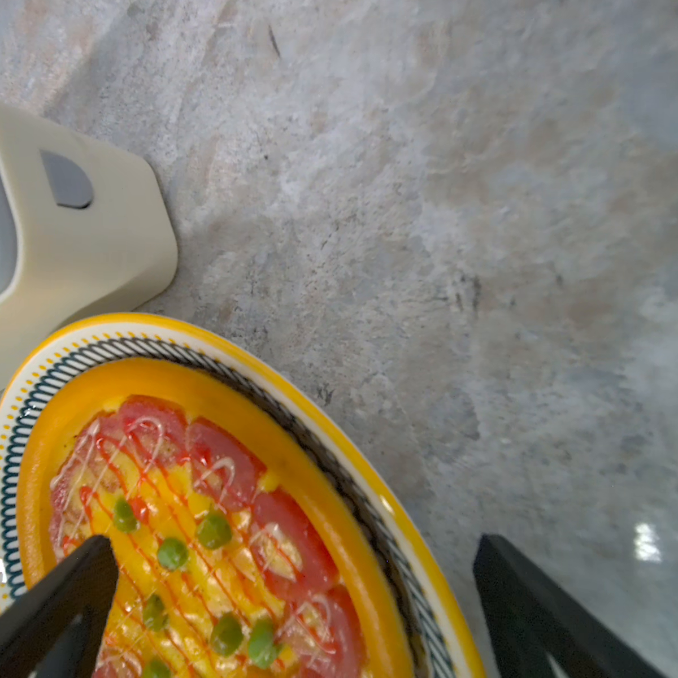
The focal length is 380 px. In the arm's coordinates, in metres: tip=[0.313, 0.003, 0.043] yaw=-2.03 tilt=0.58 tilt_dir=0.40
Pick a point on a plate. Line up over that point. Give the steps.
Plate: at (113, 337)
Where the gripper would land: (314, 544)
Error right in the image ~ -0.067 m
Error up in the image ~ 0.048 m
Image right, in the arm's axes = (cos(yaw), sin(yaw)) = (cos(-2.03), sin(-2.03)) = (-0.443, -0.896)
Image up, in the arm's axes = (-sin(yaw), cos(yaw)) = (0.896, -0.443)
Move = error right * image right + error up * image up = -0.067 * (-0.443, -0.896) + 0.048 * (0.896, -0.443) = (0.073, 0.039) m
Goal = tip + move = (0.313, 0.003) + (0.073, 0.039) = (0.386, 0.042) m
Length of the move = sqrt(0.073**2 + 0.039**2) = 0.083 m
Lined up before the move (within 0.02 m)? 0.083 >= 0.02, so no
